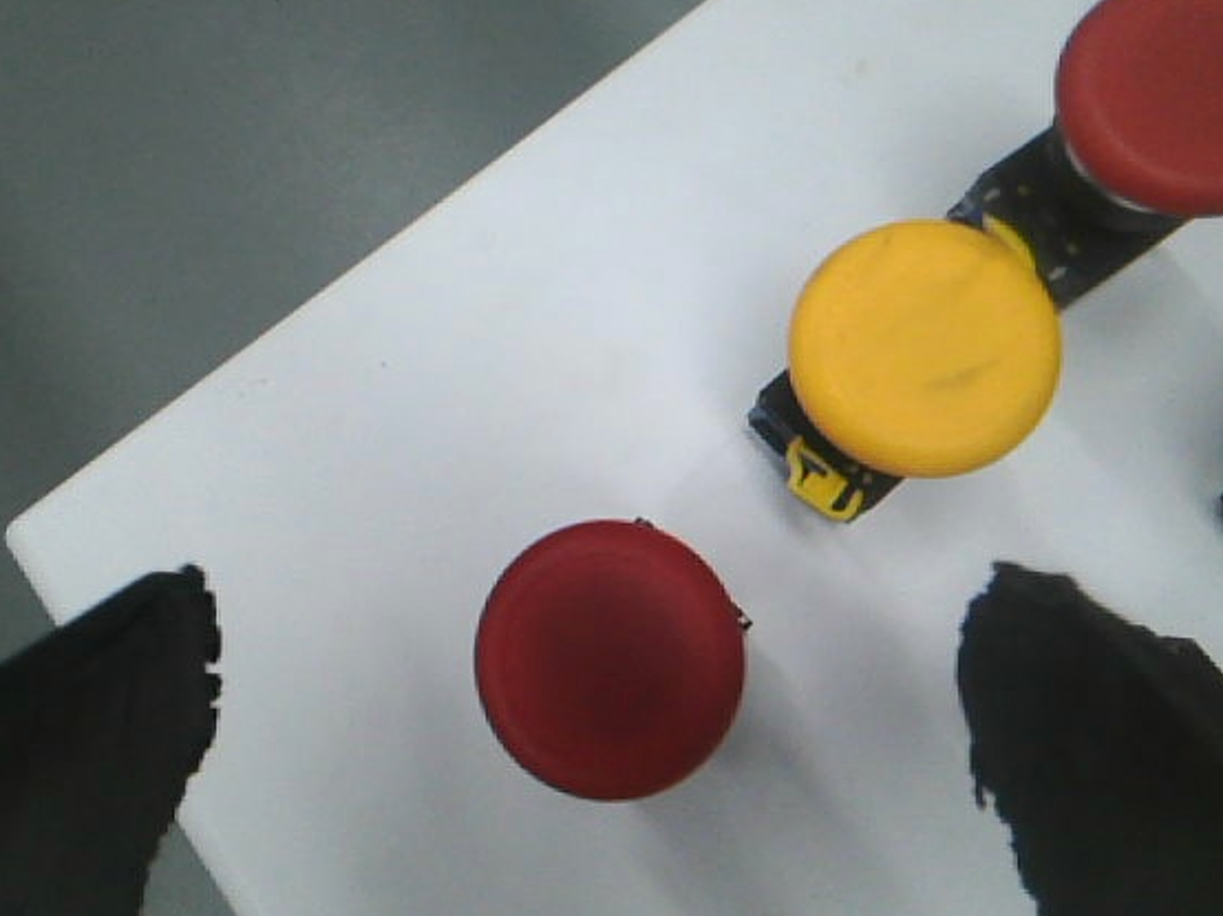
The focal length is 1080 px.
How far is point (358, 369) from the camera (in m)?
0.241
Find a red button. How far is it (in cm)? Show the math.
Location: (610, 654)
Edges: (513, 563), (705, 755)
Size in the image = sqrt((705 - 513)^2 + (755 - 563)^2) = 272 px
Physical size: about 3.7 cm
Distance = focal length * physical size / size in the image = 1080 * 3.7 / 272 = 14.7 cm
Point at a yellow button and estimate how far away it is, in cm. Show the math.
Location: (926, 327)
Edges: (791, 348), (1060, 348)
Size in the image = 1060 - 791 = 269 px
Physical size: about 3.7 cm
Distance = focal length * physical size / size in the image = 1080 * 3.7 / 269 = 14.9 cm
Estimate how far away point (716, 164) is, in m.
0.243
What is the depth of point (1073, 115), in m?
0.162
